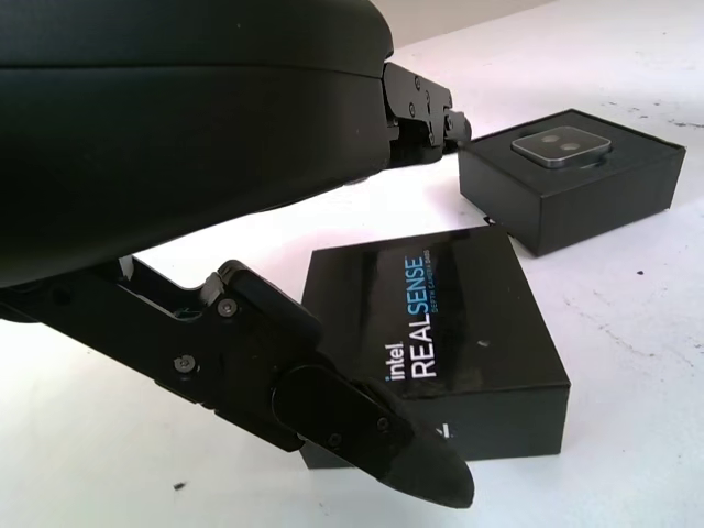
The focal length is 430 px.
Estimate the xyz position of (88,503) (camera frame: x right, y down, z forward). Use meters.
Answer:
(-0.113, 0.105, 0.183)

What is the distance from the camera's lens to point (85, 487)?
7.43 inches

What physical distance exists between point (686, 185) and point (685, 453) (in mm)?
179

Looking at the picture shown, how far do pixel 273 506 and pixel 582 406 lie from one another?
0.421ft

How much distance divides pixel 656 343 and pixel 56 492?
270 millimetres

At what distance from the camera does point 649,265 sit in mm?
216

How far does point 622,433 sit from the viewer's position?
0.525 feet

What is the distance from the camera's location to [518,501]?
150mm

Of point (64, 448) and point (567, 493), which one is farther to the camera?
point (64, 448)

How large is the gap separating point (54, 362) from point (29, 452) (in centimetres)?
5.8

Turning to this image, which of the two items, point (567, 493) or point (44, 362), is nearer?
point (567, 493)

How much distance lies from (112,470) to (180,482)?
0.118ft

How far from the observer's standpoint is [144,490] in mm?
184

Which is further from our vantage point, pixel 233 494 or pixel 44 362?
pixel 44 362

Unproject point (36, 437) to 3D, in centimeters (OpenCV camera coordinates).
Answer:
(-15.6, 8.8, 21.2)

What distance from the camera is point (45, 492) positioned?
18.9 cm

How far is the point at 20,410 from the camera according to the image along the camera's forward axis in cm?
22.6

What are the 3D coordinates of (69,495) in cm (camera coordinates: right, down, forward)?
(-12.3, 10.3, 18.7)

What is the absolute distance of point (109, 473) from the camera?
0.631 ft

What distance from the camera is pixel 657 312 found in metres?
0.194

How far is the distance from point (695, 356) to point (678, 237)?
3.13 inches
